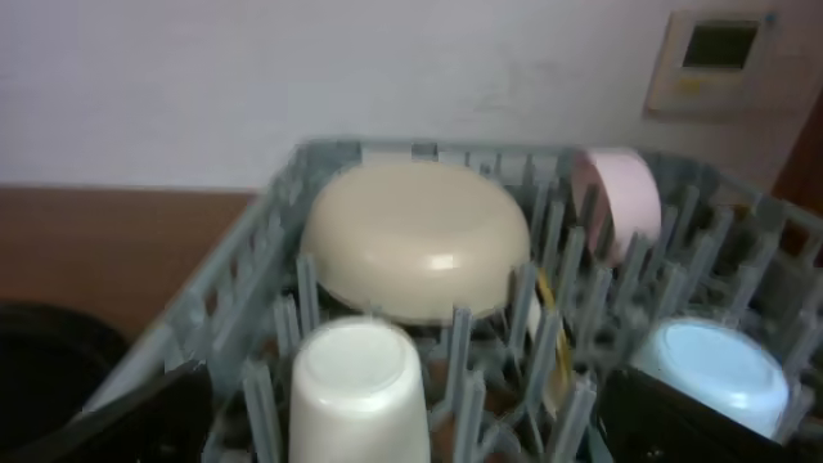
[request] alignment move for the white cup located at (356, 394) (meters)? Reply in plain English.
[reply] Shift it 0.021 m to the left and 0.062 m down.
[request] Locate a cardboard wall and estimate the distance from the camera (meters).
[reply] I can't see the cardboard wall here.
